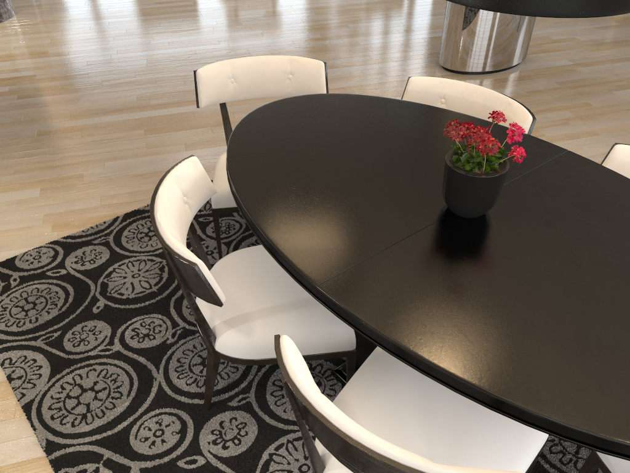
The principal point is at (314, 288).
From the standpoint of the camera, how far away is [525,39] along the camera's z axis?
4528mm

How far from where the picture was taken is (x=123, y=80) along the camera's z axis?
4488 millimetres

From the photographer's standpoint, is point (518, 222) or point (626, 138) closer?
point (518, 222)

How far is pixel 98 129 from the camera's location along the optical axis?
3828 mm

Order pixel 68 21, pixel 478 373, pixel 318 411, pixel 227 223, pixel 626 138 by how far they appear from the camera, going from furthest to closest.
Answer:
pixel 68 21
pixel 626 138
pixel 227 223
pixel 478 373
pixel 318 411

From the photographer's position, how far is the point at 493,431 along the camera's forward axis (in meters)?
1.50

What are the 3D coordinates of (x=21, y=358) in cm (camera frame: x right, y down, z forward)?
(-122, 29, 225)

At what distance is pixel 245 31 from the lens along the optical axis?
5.42 m

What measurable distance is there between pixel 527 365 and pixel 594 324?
242 millimetres

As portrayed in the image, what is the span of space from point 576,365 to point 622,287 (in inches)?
13.7

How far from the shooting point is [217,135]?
3762 millimetres

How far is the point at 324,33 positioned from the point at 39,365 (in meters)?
4.39

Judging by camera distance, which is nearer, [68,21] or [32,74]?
[32,74]

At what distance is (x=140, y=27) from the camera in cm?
551

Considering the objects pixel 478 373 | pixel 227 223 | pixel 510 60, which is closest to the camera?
pixel 478 373

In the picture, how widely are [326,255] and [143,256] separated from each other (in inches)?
58.8

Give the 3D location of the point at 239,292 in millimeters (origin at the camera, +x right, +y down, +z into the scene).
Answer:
(-269, 13, 1935)

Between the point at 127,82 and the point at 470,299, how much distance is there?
3.98 meters

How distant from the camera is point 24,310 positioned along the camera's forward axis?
2.47 metres

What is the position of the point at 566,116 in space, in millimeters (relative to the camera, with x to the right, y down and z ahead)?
(1841, -1255, 3968)

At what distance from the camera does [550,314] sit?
4.51 ft

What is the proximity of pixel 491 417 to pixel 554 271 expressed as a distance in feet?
1.45

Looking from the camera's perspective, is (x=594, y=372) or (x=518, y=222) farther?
(x=518, y=222)
